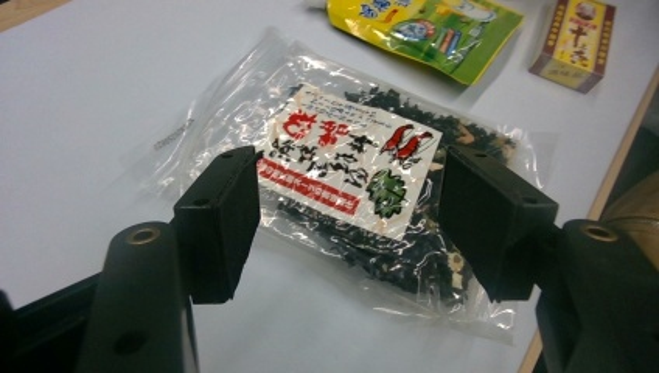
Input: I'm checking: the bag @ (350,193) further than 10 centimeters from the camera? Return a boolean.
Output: true
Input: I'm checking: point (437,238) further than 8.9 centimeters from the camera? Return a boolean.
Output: true
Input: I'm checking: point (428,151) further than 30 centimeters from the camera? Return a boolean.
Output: false
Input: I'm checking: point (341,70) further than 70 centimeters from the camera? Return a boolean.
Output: false
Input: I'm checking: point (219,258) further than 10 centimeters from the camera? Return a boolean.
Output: false
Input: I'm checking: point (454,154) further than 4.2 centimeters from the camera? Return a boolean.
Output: true
